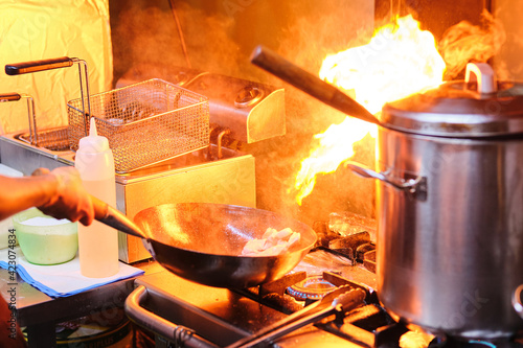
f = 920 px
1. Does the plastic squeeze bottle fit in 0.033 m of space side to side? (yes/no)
No.
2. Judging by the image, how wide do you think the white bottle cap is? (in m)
~0.05 m.
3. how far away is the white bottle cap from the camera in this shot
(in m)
~1.62 m.
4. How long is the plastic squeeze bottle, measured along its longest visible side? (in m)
~0.28 m.
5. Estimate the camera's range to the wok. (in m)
~1.57 m.
